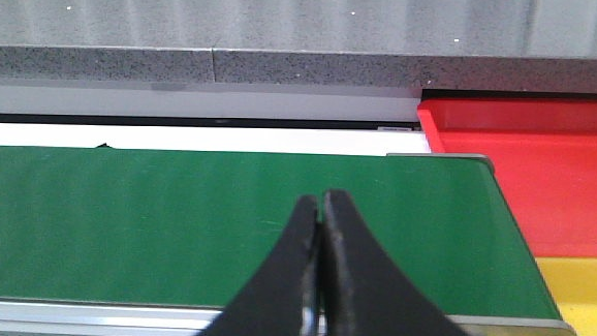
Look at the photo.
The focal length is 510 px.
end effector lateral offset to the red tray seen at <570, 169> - 235 mm to the right
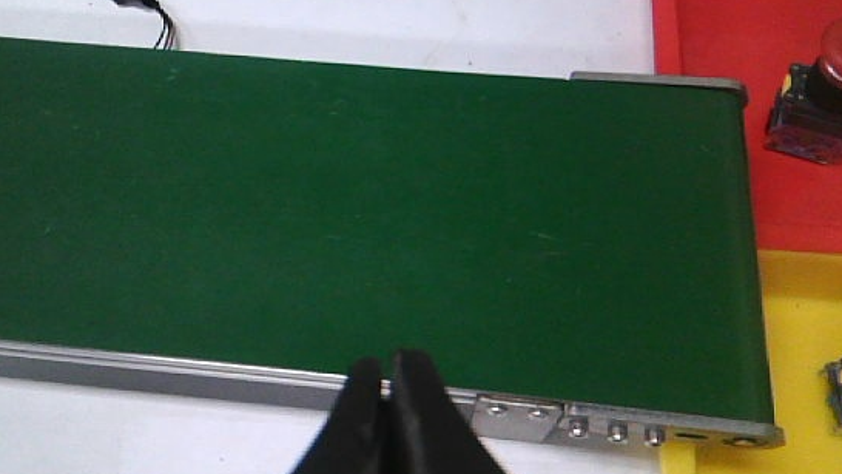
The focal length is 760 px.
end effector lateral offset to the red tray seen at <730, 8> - 196 mm to the right
